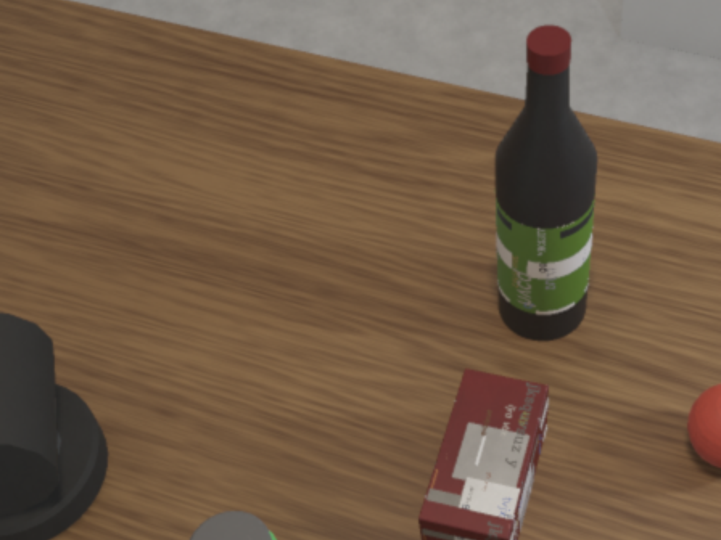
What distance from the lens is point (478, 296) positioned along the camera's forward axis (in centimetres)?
105.2

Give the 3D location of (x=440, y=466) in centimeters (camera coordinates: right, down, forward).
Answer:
(5.8, 14.4, 88.1)

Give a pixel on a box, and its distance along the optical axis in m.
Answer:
[485, 471], 0.875 m

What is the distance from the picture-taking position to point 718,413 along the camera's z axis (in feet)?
2.92

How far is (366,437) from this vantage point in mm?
978

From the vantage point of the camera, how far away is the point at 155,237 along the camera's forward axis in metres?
1.13

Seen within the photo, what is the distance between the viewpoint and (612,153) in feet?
3.73

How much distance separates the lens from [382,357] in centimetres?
102.4

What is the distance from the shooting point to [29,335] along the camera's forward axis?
0.93m

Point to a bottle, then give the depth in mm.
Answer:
(544, 200), 872 mm

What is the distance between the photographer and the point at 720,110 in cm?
243.0
